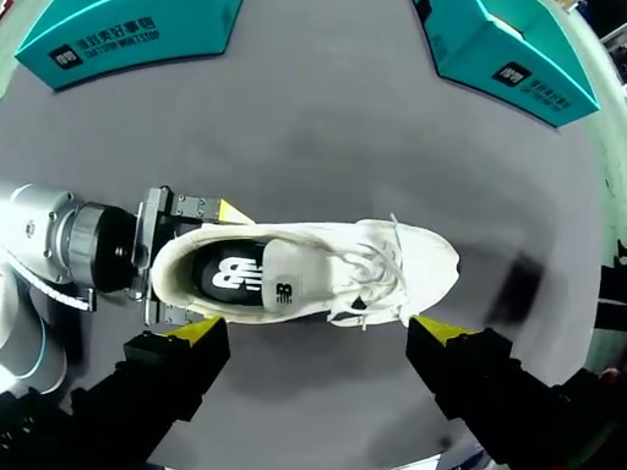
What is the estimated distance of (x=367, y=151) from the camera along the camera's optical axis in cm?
29.2

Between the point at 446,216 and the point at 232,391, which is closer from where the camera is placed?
the point at 232,391

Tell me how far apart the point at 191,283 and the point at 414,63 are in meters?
0.412

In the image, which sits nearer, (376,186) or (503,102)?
(376,186)

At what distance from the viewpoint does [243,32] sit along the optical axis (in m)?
0.281

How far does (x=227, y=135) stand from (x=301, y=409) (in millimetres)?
341

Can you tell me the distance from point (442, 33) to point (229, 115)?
1.110 ft

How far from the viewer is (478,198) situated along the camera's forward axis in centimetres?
30.9

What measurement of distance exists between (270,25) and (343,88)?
0.159 meters

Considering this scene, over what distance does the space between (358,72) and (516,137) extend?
0.984ft

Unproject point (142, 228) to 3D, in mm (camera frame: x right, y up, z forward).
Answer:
(-154, 5, 198)

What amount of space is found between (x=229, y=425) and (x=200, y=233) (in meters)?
0.262

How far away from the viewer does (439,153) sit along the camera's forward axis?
30.4 cm

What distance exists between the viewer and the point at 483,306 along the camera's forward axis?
0.993 ft

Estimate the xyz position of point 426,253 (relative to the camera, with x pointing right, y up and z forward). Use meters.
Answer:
(0.107, -0.018, 0.229)

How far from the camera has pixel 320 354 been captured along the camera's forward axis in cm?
27.4

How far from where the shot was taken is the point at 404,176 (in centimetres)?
29.6

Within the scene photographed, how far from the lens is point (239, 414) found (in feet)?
0.847

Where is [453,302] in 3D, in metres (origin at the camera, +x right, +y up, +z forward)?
(0.183, -0.090, 0.297)

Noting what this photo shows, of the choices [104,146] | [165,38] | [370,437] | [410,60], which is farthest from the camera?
[410,60]

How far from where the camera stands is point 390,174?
29.4 centimetres

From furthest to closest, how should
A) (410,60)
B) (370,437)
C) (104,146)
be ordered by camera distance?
(410,60) > (370,437) > (104,146)

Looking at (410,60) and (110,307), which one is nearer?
(110,307)
